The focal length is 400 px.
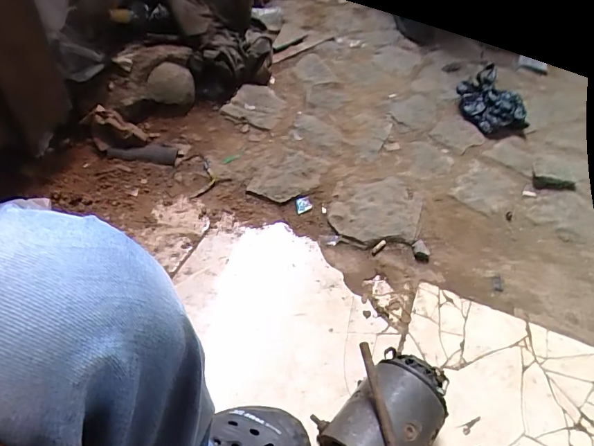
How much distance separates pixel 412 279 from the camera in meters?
0.719

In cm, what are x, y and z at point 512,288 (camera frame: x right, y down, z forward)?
(38.4, 11.7, 71.5)

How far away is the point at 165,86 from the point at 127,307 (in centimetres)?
70.3

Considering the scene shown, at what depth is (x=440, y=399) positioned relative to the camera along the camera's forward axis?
1.676 ft

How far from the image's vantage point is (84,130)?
0.765m

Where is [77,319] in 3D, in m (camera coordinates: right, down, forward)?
(-0.090, 0.040, 0.164)

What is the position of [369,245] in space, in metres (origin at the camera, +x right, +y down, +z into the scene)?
(0.134, 0.042, 0.746)

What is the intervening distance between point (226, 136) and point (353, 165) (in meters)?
0.273

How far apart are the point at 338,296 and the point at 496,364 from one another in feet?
0.882

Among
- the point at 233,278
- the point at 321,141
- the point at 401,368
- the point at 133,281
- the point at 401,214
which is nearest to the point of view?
the point at 133,281

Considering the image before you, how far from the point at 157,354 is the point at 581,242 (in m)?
0.837

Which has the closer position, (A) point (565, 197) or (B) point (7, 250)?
(B) point (7, 250)

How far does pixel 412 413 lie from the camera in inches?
19.03

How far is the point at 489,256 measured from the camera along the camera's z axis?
29.52 inches

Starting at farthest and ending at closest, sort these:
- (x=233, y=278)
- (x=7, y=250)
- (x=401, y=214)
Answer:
(x=401, y=214), (x=233, y=278), (x=7, y=250)

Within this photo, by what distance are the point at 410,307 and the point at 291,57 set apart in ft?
1.944

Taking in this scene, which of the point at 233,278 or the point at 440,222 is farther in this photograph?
the point at 440,222

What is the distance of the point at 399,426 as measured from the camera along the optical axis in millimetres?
480

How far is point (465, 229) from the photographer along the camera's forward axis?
0.793m

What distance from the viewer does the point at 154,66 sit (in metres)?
0.764

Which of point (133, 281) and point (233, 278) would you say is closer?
point (133, 281)

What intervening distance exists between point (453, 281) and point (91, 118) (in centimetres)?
72.9

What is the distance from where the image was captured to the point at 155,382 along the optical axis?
234 mm
